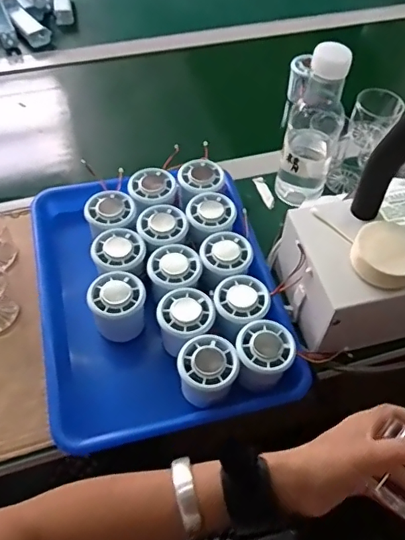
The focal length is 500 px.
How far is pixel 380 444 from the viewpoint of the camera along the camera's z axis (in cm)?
35.6

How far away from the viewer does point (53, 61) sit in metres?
0.858

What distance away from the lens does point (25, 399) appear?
19.52 inches

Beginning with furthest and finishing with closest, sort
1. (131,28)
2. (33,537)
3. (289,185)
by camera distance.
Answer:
(131,28), (289,185), (33,537)

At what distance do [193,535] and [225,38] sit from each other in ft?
2.693

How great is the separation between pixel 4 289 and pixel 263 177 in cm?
35.8

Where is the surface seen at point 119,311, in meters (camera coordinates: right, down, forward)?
(-0.082, 0.041, 0.500)

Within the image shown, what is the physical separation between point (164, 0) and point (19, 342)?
820 mm

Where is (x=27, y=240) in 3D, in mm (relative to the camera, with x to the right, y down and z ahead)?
(-211, -35, 615)

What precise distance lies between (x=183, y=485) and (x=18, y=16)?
33.01 inches

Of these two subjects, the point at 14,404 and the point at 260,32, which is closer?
the point at 14,404

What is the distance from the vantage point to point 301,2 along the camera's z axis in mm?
1102

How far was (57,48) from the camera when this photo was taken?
2.881ft

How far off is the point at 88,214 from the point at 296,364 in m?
0.284

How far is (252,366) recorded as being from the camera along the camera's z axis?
0.469 meters

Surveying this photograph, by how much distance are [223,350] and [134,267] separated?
0.442ft

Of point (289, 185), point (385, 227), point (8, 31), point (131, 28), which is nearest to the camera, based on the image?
point (385, 227)

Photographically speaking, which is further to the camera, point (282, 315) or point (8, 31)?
point (8, 31)

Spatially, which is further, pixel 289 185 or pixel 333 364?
pixel 289 185

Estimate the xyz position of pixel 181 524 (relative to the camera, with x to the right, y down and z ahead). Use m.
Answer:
(-0.015, 0.187, 0.368)

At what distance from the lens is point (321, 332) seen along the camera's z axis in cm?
49.2

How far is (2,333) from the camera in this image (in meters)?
0.540

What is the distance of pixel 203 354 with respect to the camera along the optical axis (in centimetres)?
47.2
